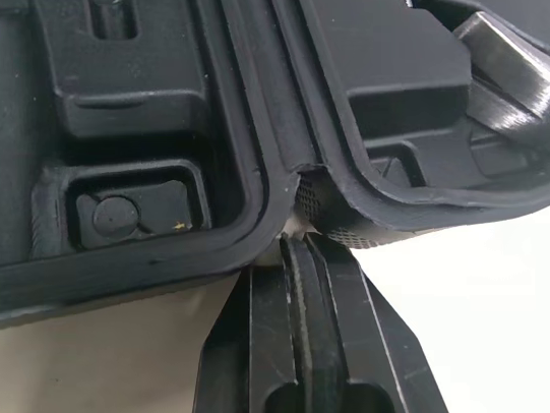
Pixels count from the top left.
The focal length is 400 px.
sensor-to-surface at x=168, y=113 distance - 8.1 centimeters
range to the surface at x=257, y=89 - 7.7 centimeters
the surface at x=58, y=350 distance to camera - 8.6 centimeters
depth reading for the surface at x=244, y=257 - 6.4 centimeters
depth of the surface at x=285, y=288 - 7.0 centimeters
measured depth of the surface at x=226, y=15 - 8.1 centimeters
